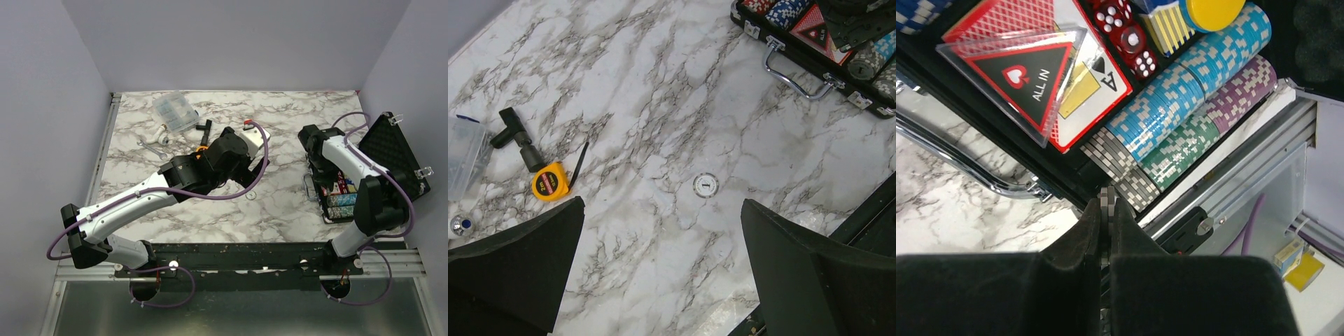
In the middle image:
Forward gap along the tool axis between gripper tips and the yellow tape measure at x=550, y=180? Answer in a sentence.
To be level with the yellow tape measure at x=550, y=180, the gripper must still advance 19.2 cm.

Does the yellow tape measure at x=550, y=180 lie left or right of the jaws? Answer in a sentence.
Relative to the end effector, the yellow tape measure at x=550, y=180 falls on the left.

